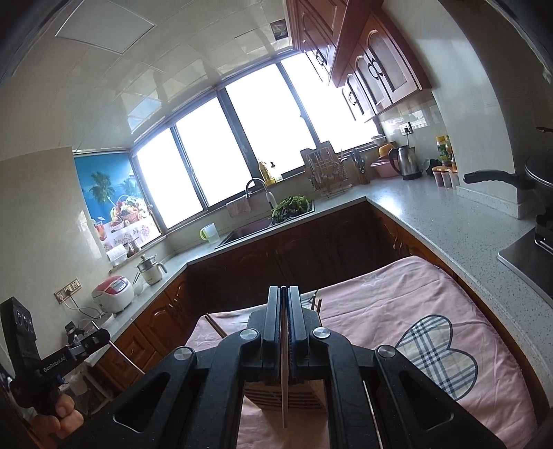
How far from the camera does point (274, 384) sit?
0.834 ft

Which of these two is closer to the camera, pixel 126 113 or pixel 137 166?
pixel 126 113

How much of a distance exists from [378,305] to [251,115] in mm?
2028

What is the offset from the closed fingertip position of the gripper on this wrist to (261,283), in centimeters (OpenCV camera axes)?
(-14.7, 30.9, 143.1)

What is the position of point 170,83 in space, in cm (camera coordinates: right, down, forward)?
(-96.6, -134.1, 131.0)

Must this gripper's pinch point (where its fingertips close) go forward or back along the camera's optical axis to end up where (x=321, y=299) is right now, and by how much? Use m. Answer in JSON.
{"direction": "forward", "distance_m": 0.461}

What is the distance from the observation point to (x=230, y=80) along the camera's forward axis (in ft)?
5.57

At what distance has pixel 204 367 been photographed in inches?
2.46

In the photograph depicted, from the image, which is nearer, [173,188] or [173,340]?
[173,340]

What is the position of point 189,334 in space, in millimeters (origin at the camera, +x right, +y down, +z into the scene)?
(-666, 709, 1326)

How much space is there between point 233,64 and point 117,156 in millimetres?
1645

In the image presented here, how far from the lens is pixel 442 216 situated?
58.4cm

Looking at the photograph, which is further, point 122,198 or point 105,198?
point 122,198

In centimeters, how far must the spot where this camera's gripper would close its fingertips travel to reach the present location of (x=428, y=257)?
64.8

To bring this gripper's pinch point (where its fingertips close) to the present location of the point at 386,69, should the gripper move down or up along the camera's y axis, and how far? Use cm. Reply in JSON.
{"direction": "up", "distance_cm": 83.5}

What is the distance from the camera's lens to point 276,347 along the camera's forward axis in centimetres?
7.6

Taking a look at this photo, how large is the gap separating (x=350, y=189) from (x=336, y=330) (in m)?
1.33

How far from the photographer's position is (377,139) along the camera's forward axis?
161.8cm

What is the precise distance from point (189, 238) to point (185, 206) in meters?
0.38

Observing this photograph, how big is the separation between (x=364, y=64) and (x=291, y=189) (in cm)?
119.4

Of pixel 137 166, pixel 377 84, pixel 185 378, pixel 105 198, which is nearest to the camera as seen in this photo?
pixel 185 378

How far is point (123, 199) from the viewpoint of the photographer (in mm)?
1812

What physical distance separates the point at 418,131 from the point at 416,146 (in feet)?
0.42

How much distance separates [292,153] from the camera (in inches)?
75.71

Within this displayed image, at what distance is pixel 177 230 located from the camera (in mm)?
2168

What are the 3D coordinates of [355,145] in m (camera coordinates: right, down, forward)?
(0.702, -0.867, 1.793)

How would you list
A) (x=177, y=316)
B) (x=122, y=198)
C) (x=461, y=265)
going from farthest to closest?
(x=122, y=198)
(x=177, y=316)
(x=461, y=265)
